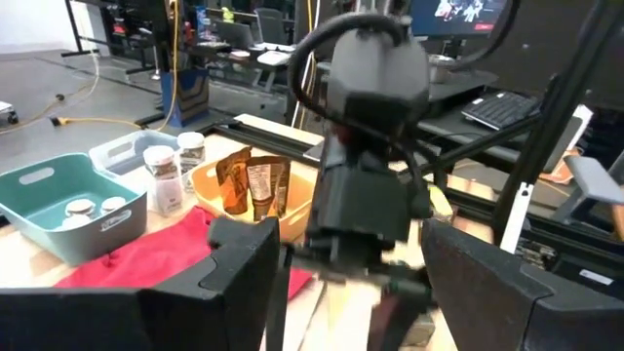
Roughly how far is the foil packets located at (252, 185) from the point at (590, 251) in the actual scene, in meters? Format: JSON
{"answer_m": 0.617}
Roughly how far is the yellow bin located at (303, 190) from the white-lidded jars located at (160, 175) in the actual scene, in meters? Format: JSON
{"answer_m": 0.243}
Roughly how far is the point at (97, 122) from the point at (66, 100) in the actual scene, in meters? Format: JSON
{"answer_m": 0.689}
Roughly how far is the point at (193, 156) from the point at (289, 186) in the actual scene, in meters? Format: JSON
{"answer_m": 0.188}
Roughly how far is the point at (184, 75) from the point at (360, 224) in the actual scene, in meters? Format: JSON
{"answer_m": 3.075}
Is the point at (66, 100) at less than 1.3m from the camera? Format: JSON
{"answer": false}
